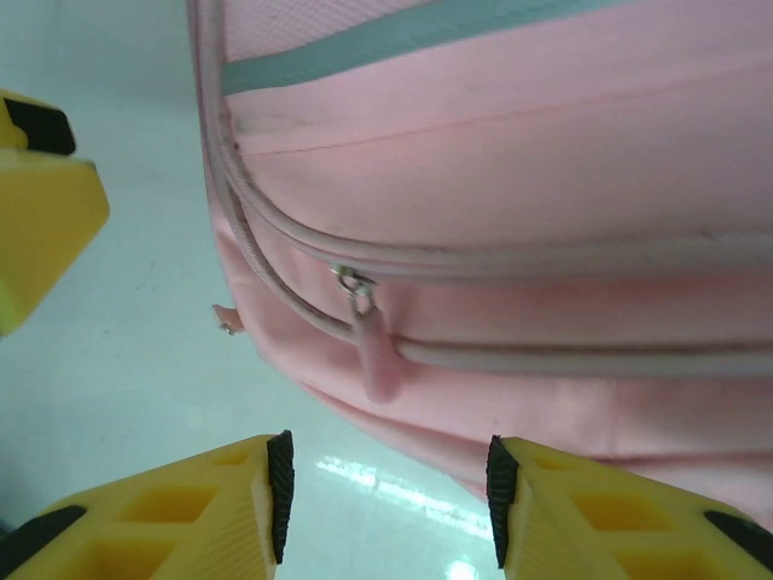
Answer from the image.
depth to the pale reflective strip at (399, 42) (inches): 4.6
wrist frame vert delta from the gripper axis to the pale reflective strip at (399, 42) (inches; count up as positive): +2.9
